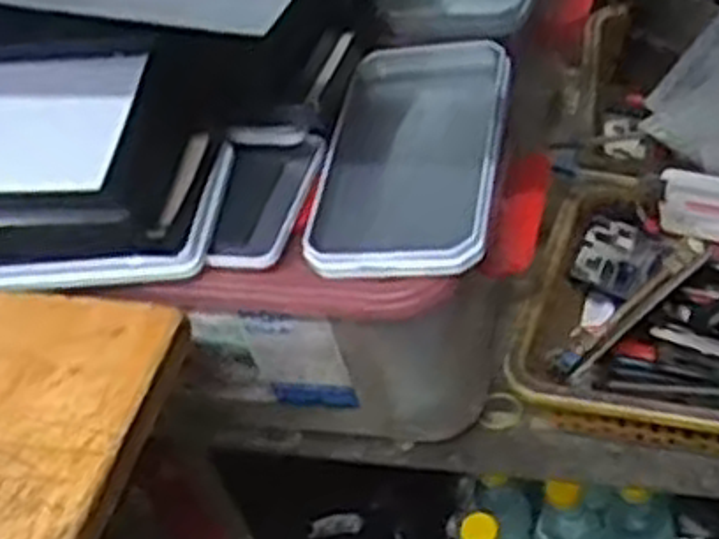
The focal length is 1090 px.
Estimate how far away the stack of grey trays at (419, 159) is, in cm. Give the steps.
Endpoints: (406, 47), (406, 277)
True span ≈ 13.0 cm
Span in the image = 277 − 47 = 230 px
Distance = focal length × true span / span in the image = 1090 × 13.0 / 230 = 61.6 cm
